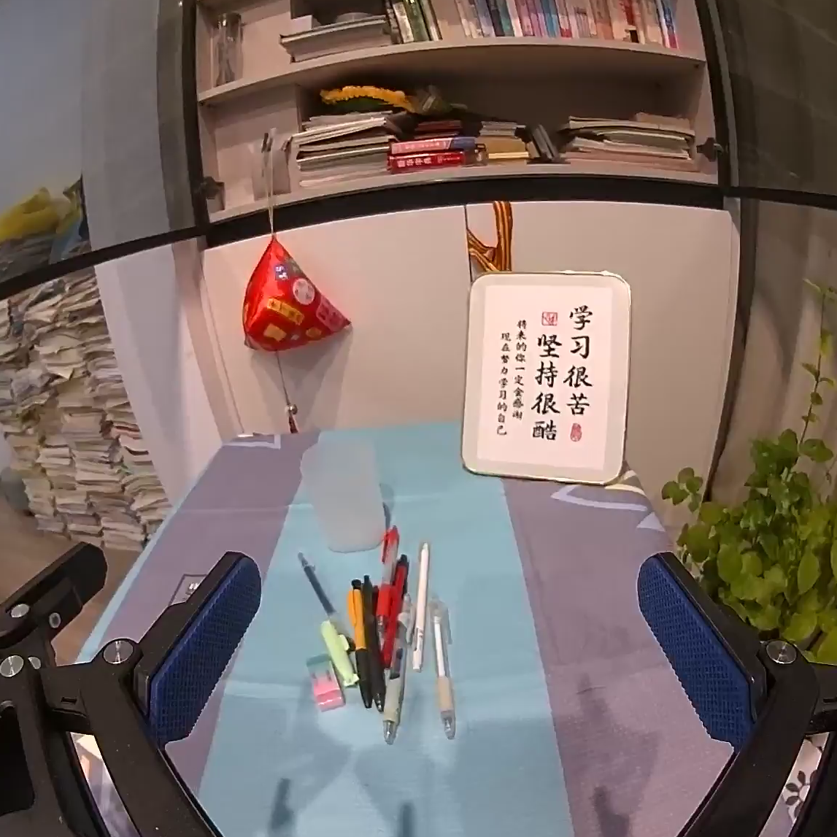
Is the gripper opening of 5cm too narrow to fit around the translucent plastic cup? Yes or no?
Yes
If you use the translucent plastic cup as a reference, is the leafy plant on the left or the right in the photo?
right
